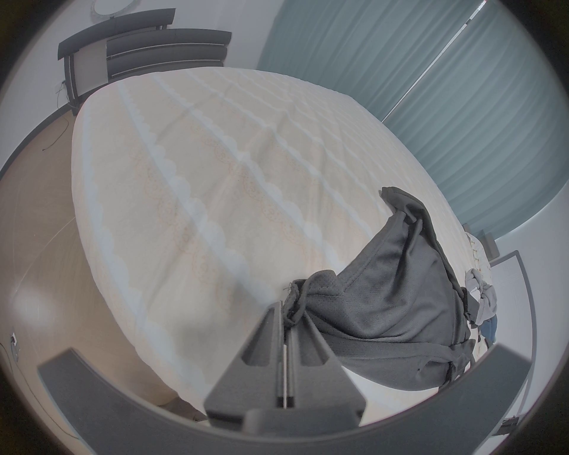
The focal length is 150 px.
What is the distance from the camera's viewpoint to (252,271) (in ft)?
0.37

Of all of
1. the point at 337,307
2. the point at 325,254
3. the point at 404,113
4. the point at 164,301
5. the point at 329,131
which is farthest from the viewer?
the point at 404,113

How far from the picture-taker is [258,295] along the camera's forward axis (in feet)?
0.35

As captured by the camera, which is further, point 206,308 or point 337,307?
point 337,307

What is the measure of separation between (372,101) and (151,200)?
1.67 metres

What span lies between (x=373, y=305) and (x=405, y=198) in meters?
0.20

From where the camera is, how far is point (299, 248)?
13.6 centimetres

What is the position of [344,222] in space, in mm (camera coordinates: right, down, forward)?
(72, -6, 175)

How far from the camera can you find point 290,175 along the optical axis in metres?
0.17

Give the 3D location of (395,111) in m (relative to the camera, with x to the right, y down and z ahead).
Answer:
(0.964, -0.996, 0.940)

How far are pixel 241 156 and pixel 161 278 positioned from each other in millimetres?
138

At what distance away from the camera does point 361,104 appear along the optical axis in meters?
1.07

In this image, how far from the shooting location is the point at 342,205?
0.19 meters

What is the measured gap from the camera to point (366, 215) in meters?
0.20

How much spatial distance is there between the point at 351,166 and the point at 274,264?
8.93 inches

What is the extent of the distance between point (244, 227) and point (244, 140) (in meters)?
0.12

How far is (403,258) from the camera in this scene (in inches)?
7.19

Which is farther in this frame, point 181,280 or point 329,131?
point 329,131

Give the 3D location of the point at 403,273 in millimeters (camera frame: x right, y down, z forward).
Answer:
(155, 60, 162)

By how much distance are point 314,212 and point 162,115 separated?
232 millimetres

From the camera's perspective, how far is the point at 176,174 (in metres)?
0.12

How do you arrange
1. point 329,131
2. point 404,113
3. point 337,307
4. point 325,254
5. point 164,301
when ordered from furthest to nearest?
point 404,113 > point 329,131 > point 325,254 > point 337,307 > point 164,301

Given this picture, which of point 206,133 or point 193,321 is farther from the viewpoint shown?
point 206,133
